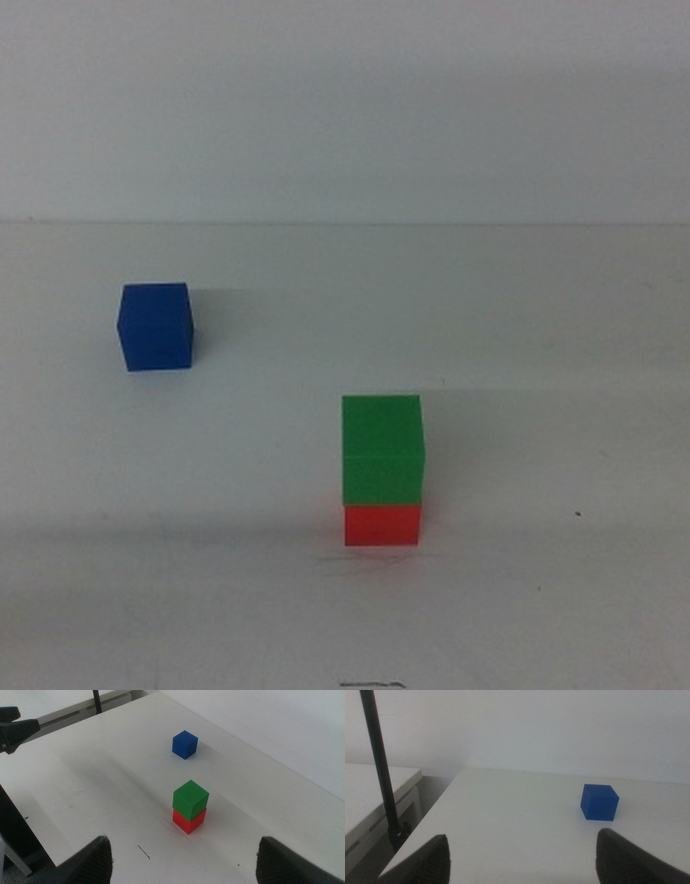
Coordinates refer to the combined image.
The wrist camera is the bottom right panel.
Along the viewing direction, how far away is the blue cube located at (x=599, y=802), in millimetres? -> 445 mm
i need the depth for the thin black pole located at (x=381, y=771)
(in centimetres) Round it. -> 44 cm
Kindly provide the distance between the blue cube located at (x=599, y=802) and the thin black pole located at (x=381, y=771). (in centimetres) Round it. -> 40 cm
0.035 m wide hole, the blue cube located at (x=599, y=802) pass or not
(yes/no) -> no
